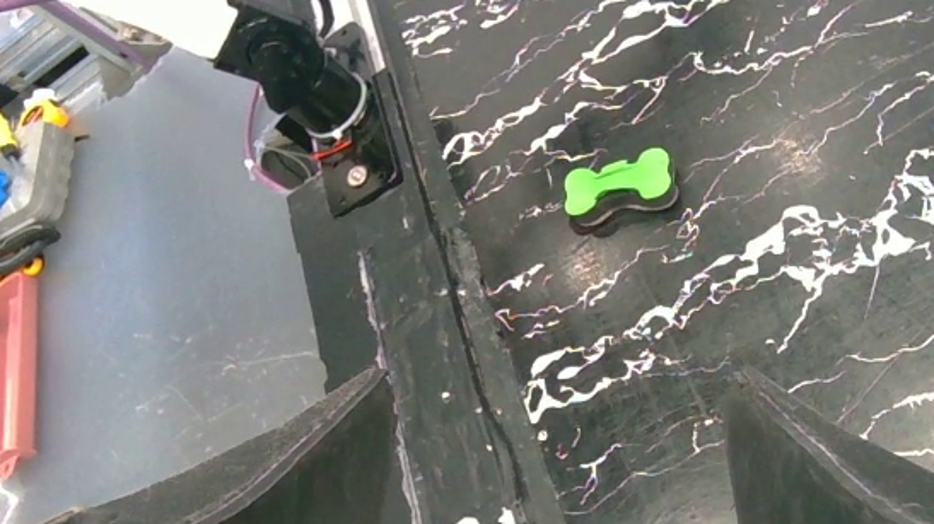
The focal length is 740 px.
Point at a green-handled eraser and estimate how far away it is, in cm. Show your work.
Location: (618, 186)
Endpoints: (566, 202), (672, 175)
Span in the image = √((672 − 566)² + (202 − 175)²) = 109 px
True span ≈ 7.3 cm
Depth = focal length × true span / span in the image = 740 × 7.3 / 109 = 49.6 cm
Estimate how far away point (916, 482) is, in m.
0.090
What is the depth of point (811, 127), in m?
0.459
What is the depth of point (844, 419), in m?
0.395
